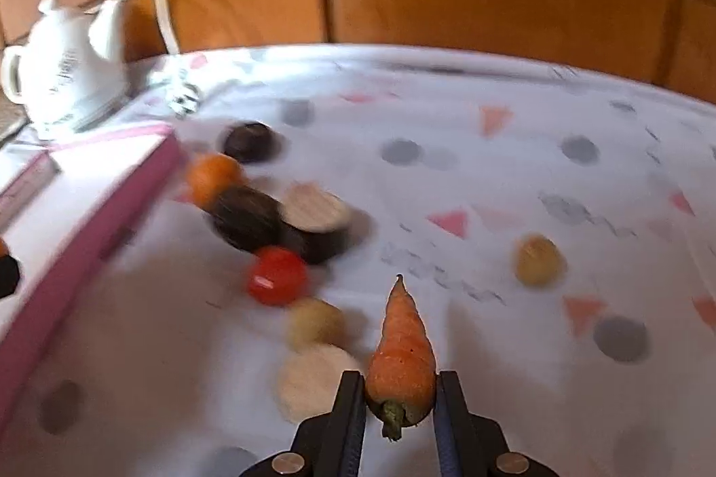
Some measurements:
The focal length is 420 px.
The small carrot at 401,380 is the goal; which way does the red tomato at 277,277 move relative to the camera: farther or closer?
closer
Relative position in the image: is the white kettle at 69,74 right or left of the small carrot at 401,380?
left
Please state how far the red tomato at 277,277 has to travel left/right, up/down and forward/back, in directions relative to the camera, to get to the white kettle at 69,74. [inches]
left 13.2 inches, up 9.3 inches, forward 5.9 inches
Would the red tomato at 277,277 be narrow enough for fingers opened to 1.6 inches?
yes
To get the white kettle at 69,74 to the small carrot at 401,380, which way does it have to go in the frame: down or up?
down
